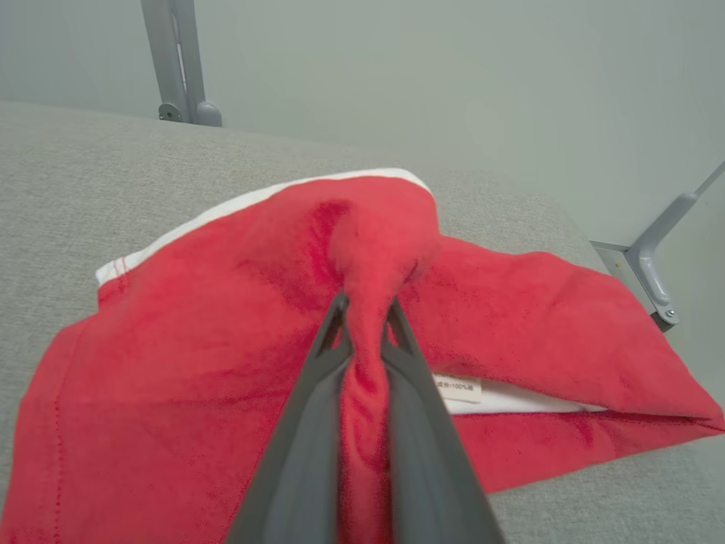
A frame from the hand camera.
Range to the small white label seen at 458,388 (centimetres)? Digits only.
18.7
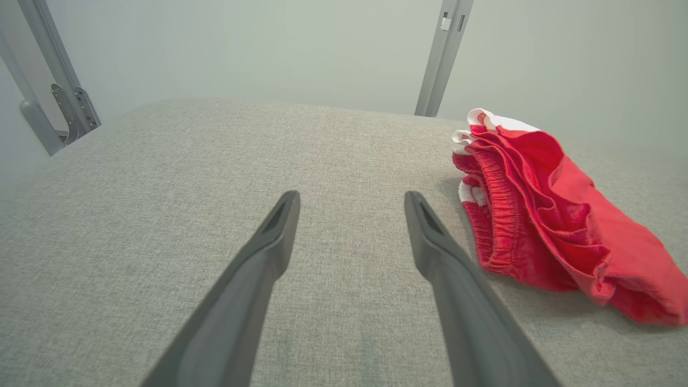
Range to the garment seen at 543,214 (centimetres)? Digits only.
16.2
